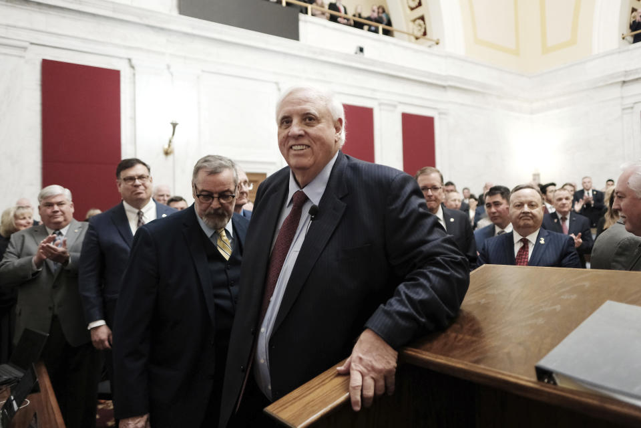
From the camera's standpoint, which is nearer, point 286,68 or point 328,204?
point 328,204

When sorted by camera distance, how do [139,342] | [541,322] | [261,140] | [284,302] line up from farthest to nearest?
[261,140] → [139,342] → [284,302] → [541,322]

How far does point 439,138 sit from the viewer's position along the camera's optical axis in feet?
40.8

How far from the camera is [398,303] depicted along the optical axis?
1.15 meters

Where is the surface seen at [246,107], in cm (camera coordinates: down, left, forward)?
(-227, 157, 954)

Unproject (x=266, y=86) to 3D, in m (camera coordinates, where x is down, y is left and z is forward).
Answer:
(-2.77, 1.17, 9.75)

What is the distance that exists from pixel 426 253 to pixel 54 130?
8.10 meters

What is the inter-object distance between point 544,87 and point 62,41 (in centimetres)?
1333

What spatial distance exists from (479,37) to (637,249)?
1292 centimetres

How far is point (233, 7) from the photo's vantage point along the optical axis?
9305mm

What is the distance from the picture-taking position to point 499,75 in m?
13.7

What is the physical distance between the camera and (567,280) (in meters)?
1.33

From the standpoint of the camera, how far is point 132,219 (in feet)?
10.6

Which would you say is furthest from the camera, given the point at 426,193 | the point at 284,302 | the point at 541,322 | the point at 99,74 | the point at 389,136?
the point at 389,136

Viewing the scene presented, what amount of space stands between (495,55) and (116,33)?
11077mm

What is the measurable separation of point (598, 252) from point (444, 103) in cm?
1053

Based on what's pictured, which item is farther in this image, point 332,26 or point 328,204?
point 332,26

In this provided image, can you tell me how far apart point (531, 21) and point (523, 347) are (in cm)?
1649

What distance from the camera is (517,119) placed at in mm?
14219

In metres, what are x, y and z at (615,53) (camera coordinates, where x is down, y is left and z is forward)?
(-4.48, -8.26, 12.56)

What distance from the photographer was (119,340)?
76.0 inches

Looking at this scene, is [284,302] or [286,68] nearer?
[284,302]

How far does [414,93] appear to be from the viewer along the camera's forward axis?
1200cm
